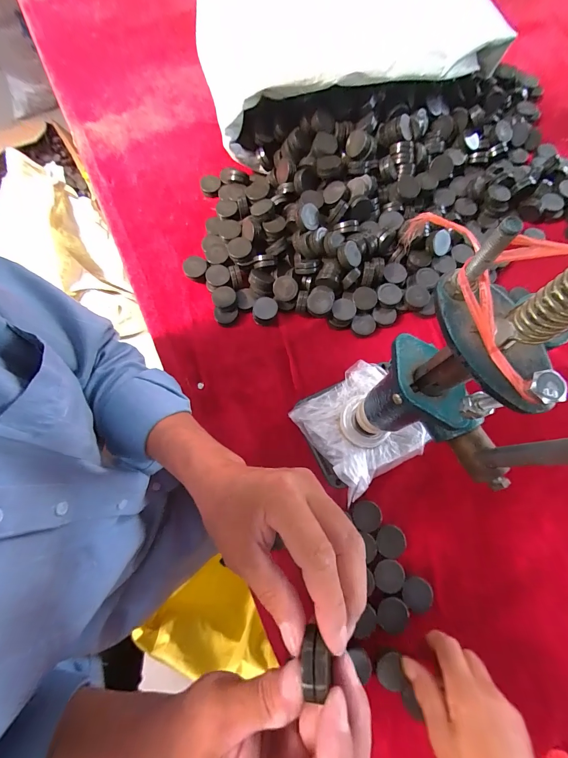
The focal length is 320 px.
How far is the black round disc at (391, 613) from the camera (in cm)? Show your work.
Endpoints: (393, 596), (393, 634)
True size ~ 4.0 cm
Size in pixels = 634 - 596 = 38 px
Depth = focal length * true size / size in pixels = 320 * 4.0 / 38 = 33.7 cm
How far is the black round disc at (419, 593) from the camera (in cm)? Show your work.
Endpoints: (417, 576), (417, 614)
True size ~ 4.2 cm
Size in pixels = 614 - 576 = 38 px
Depth = focal length * true size / size in pixels = 320 * 4.2 / 38 = 35.4 cm
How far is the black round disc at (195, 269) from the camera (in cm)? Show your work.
Endpoints: (182, 267), (207, 267)
True size ~ 3.4 cm
Size in pixels = 207 - 182 = 25 px
Depth = focal length * true size / size in pixels = 320 * 3.4 / 25 = 43.5 cm
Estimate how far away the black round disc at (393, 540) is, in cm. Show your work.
Endpoints: (391, 524), (391, 559)
True size ~ 4.0 cm
Size in pixels = 559 - 524 = 35 px
Depth = focal length * true size / size in pixels = 320 * 4.0 / 35 = 36.6 cm
